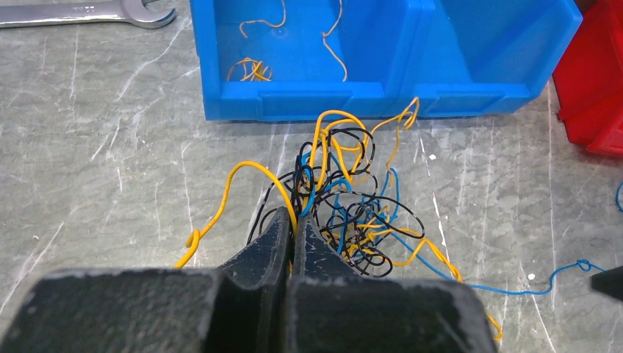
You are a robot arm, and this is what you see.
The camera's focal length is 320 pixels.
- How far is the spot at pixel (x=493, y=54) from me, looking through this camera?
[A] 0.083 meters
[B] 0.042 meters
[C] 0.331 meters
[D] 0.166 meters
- C
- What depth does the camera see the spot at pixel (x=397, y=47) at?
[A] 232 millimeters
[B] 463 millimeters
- A
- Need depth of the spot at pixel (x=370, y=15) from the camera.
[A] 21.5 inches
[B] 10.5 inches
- B
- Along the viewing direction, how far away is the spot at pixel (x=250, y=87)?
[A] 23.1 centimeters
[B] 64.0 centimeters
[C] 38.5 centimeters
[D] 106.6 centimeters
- A
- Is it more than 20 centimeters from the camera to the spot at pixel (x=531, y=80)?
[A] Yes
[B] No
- A
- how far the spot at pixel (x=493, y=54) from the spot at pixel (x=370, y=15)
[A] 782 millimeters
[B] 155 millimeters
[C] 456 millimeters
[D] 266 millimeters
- B
